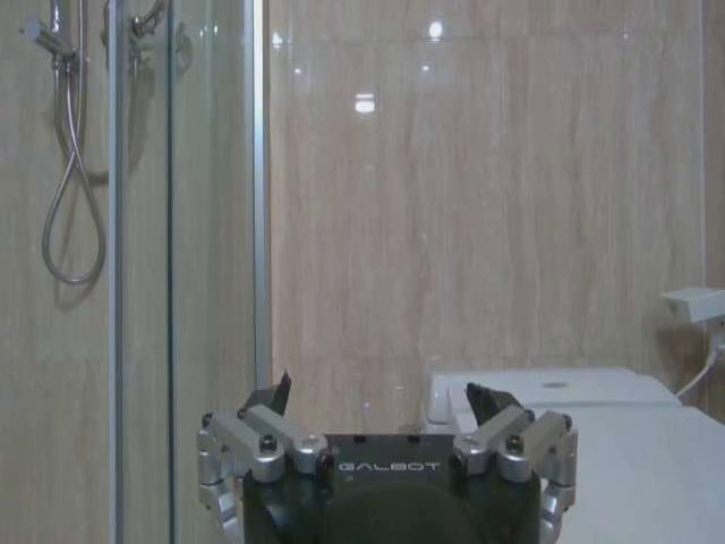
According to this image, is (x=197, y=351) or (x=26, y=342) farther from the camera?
(x=26, y=342)

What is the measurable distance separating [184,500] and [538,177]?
894mm

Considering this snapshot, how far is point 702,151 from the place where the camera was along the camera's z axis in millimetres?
859

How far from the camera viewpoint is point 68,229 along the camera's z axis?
949 millimetres

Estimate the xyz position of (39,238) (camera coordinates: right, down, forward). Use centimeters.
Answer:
(-84.3, -7.6, 95.0)

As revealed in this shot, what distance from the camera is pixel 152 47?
1.689 feet

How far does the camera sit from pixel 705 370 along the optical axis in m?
0.793

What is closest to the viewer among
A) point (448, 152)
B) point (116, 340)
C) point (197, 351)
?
point (116, 340)

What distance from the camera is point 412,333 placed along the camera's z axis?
2.878 feet

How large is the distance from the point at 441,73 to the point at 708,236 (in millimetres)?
683

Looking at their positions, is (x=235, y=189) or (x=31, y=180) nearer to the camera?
(x=235, y=189)

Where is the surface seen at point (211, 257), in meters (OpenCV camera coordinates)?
(-0.286, -0.028, 0.684)

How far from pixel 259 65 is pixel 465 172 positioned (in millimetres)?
528

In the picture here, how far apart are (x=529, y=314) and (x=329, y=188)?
533mm

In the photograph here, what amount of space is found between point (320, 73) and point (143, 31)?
0.481 m

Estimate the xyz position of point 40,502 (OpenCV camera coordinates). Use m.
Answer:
(-0.785, 0.408, 0.892)

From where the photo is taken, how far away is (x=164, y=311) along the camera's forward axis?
529mm

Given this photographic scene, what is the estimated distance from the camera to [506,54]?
90.9cm

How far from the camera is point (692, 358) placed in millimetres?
818

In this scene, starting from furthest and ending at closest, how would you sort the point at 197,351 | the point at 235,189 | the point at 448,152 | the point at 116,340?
the point at 448,152
the point at 235,189
the point at 197,351
the point at 116,340

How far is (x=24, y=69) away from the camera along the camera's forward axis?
988mm

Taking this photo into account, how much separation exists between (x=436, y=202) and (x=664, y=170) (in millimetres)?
539

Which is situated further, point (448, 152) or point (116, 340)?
point (448, 152)
